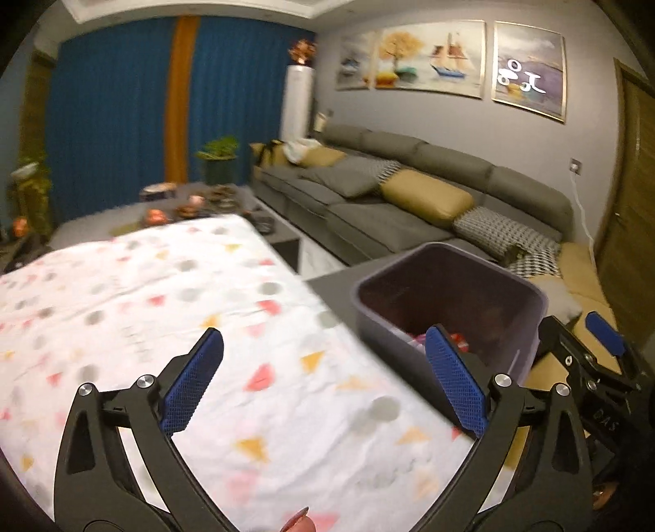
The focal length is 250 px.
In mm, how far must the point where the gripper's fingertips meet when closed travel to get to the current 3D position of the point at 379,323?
137

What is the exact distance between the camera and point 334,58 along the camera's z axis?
95.08 inches

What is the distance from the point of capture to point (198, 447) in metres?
0.147

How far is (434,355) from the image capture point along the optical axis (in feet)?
0.326

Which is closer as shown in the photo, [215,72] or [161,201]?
[161,201]

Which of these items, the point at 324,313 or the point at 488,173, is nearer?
the point at 324,313

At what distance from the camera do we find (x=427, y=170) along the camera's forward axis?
1.755m

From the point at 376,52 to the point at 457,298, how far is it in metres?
2.769

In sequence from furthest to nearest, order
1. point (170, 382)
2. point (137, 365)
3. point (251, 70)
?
point (251, 70)
point (137, 365)
point (170, 382)

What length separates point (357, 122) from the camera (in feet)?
8.130

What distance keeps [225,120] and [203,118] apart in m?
0.289

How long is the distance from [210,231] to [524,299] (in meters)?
0.598

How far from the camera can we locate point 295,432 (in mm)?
180

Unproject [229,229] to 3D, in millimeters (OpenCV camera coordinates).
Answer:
(-205, -68, 509)

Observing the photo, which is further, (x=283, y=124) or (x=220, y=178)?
(x=283, y=124)

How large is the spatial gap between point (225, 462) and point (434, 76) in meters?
2.497

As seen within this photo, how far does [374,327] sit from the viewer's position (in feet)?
0.859

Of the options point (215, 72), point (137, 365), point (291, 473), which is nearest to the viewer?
point (291, 473)

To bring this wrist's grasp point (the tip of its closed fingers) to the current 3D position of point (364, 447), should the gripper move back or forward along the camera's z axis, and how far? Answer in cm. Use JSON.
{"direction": "forward", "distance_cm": 4.0}

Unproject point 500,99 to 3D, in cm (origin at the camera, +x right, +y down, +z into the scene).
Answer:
(130.5, -119.9, 120.9)

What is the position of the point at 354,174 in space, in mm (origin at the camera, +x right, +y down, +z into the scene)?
(236, -676, 1868)

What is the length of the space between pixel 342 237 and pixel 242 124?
2352 mm

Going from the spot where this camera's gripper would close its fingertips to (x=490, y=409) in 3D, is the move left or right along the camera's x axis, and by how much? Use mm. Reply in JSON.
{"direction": "right", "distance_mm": 54}

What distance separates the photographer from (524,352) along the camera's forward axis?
0.219 metres

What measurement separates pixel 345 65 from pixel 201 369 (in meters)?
3.301

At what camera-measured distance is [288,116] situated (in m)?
2.840

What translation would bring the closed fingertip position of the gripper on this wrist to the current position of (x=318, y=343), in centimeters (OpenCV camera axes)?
(-0.7, 6.0, 14.7)
